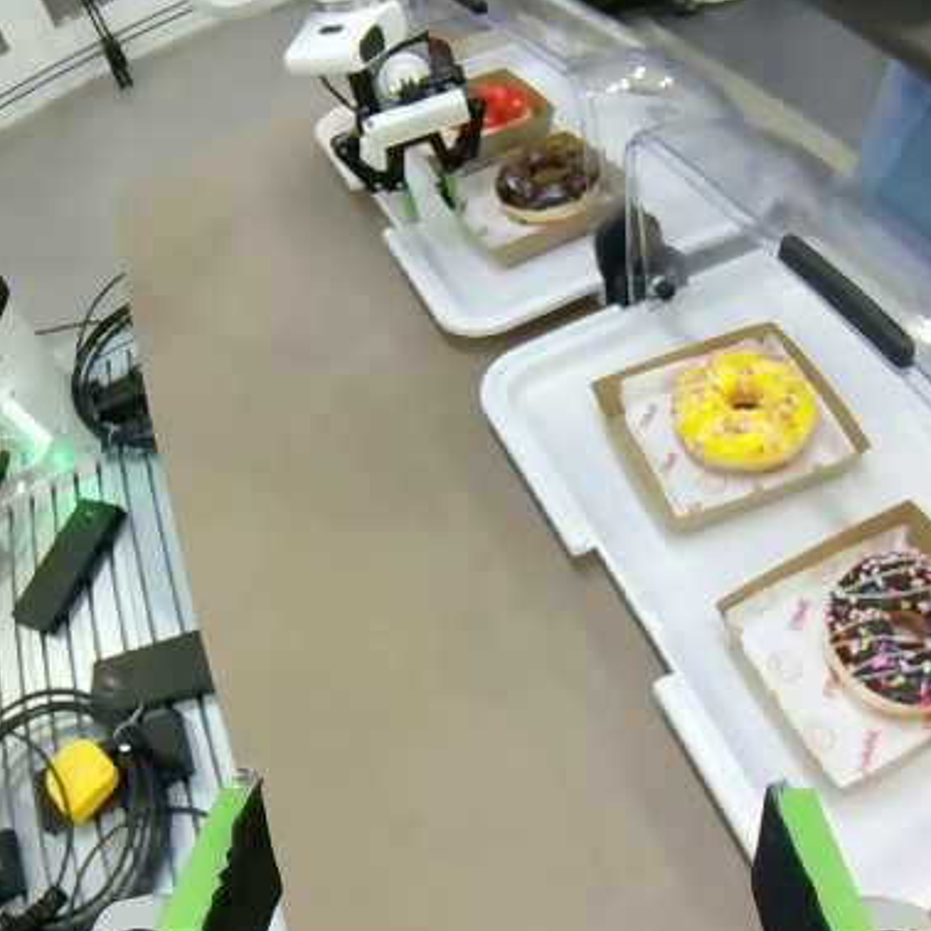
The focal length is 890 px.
- Which has the lower depth value, the sprinkled donut at pixel (907, 624) or the yellow donut at pixel (745, 402)? Answer in a sentence.
- The sprinkled donut is closer.
- Not the length, the width: how wide is the yellow donut at pixel (745, 402)? Tell me briefly.
- Something like 9.1 centimetres.
